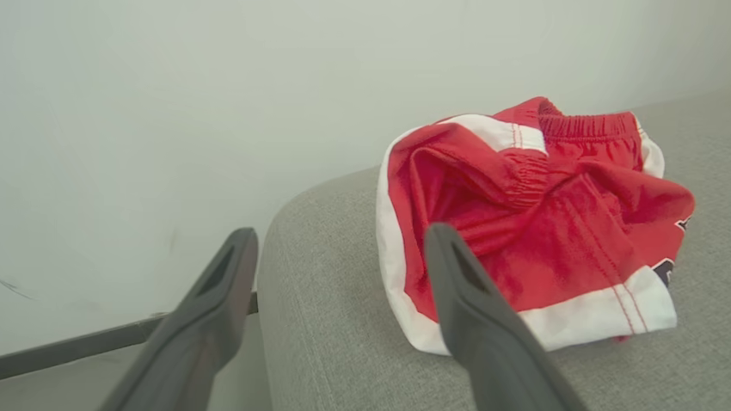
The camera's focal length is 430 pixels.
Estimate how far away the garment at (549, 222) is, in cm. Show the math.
Physical size: about 17.5 cm
Endpoints: (379, 252), (692, 197)
Apparent size = sqrt((692 - 379)^2 + (252 - 197)^2) = 318 px
Depth = focal length * physical size / apparent size = 430 * 17.5 / 318 = 23.7 cm
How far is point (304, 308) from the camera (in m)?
0.320
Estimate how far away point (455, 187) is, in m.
0.232
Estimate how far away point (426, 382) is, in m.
0.227
